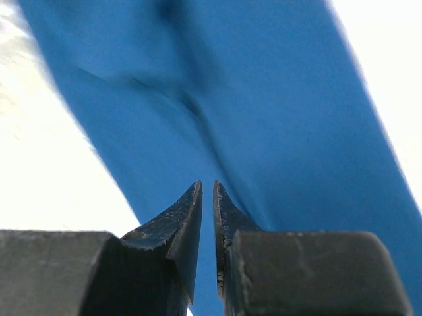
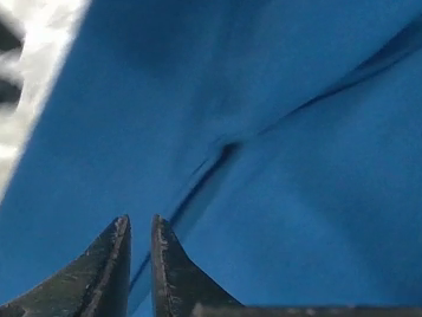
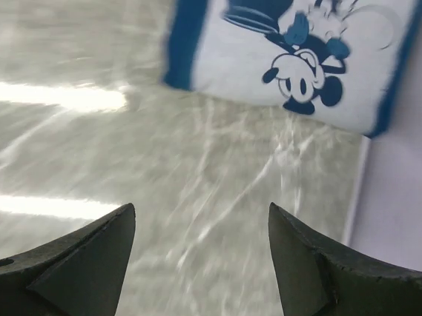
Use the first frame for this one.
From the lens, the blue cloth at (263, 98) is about 18 centimeters away.
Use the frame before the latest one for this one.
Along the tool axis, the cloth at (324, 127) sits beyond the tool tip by 6 centimeters.
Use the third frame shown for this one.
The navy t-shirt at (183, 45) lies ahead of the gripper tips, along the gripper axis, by 18 centimeters.
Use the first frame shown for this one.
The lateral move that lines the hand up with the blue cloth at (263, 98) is 4 centimeters right.
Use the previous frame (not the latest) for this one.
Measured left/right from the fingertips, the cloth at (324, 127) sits 7 centimeters right.
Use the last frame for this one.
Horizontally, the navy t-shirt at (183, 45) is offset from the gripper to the left.
